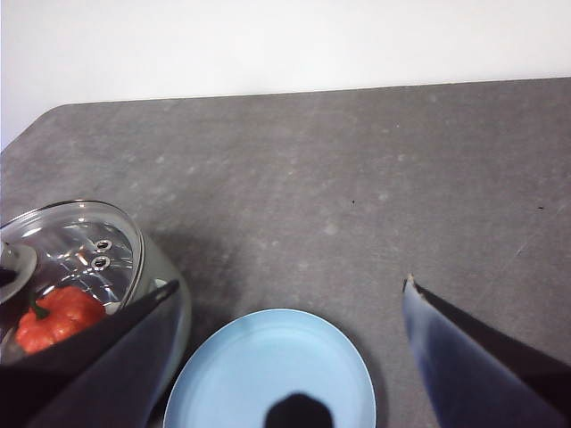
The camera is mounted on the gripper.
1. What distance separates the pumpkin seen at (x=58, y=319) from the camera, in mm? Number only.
386
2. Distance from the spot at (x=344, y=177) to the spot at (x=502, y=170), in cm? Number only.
21
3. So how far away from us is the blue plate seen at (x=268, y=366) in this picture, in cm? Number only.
42
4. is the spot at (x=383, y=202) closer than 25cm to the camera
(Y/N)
N
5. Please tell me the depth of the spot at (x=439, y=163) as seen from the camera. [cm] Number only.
57
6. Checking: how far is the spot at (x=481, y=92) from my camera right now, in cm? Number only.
66
